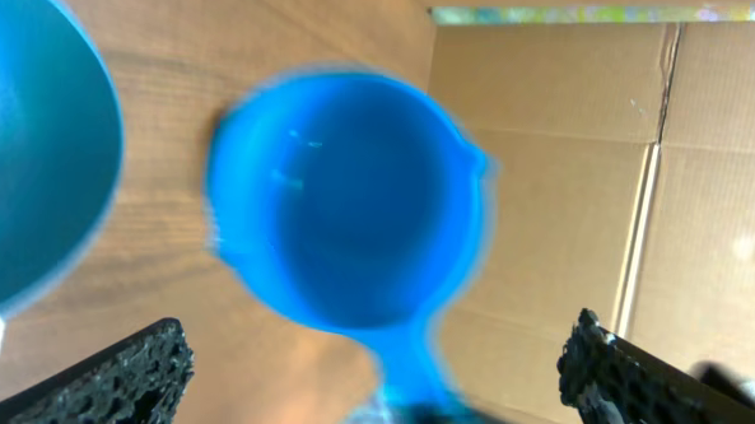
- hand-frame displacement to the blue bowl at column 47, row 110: 0.183 m left; 0.016 m up; 0.149 m forward
